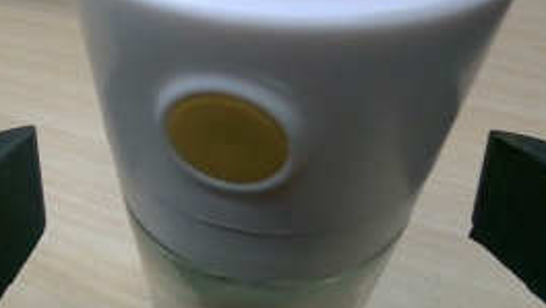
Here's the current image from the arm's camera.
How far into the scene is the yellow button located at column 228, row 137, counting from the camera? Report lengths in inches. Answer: around 1.8 in
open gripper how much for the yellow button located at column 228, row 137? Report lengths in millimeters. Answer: around 13 mm
